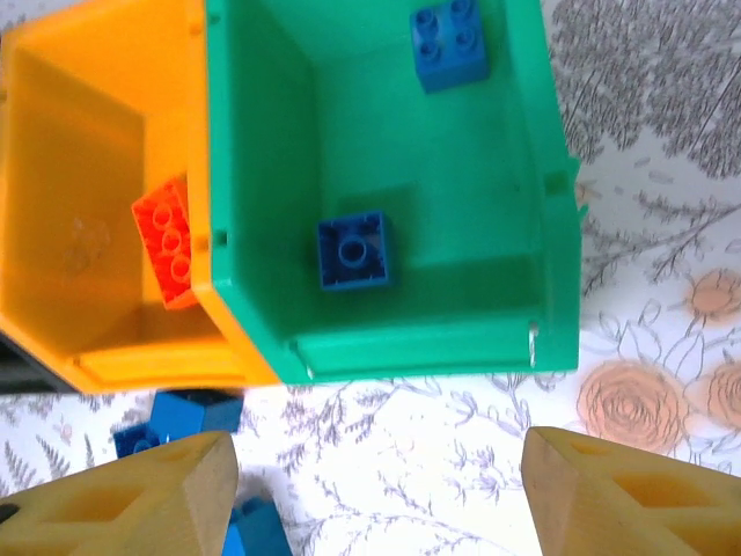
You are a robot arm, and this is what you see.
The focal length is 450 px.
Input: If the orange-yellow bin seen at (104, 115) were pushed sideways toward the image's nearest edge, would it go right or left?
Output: left
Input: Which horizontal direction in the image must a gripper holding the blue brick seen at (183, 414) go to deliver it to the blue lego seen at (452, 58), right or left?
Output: right
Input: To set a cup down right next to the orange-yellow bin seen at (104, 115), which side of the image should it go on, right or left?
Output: left
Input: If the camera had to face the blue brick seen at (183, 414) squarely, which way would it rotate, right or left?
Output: left
